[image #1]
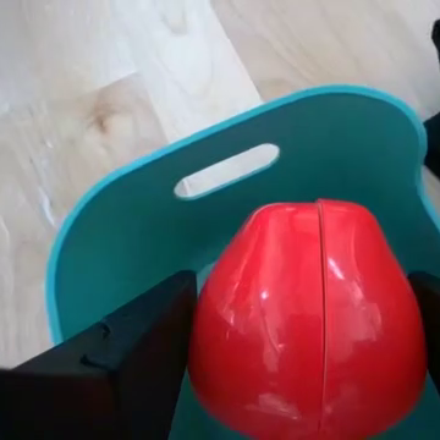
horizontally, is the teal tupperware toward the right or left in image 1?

left

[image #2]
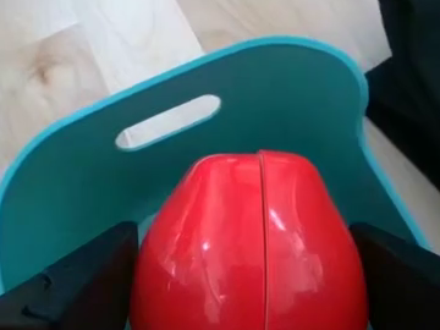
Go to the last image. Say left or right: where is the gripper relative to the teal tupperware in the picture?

right

